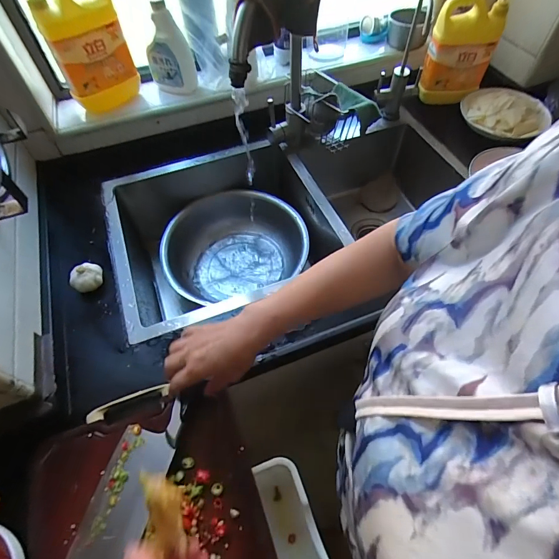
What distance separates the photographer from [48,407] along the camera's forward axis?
0.489 m

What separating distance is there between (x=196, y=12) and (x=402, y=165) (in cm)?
60.9

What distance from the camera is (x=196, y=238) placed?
0.961 m

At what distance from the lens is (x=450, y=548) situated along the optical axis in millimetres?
208

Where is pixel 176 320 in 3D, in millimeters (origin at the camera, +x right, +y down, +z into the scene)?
(-173, 69, 597)

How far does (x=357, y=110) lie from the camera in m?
0.769

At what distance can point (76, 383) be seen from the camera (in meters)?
0.557

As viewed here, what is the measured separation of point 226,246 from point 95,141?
0.399 meters

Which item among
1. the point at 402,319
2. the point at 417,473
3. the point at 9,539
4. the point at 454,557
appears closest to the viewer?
the point at 454,557

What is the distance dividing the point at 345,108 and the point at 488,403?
69.2 cm

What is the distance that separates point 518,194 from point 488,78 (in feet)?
2.717

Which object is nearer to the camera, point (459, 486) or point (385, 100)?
point (459, 486)

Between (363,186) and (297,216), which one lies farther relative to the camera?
(363,186)

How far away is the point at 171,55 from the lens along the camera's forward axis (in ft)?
2.548

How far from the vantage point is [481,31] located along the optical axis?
2.723 feet

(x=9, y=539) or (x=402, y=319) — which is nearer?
(x=402, y=319)

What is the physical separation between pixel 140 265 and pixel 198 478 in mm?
560

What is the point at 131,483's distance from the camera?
0.432m

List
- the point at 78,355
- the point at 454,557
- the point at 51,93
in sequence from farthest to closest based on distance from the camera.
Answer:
the point at 51,93
the point at 78,355
the point at 454,557

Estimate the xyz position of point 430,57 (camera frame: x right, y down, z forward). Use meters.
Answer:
(0.352, -0.518, 0.828)

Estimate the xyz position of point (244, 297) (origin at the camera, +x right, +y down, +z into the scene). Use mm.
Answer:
(-62, 33, 633)

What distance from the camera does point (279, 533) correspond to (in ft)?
1.854

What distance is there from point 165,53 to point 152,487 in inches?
32.98
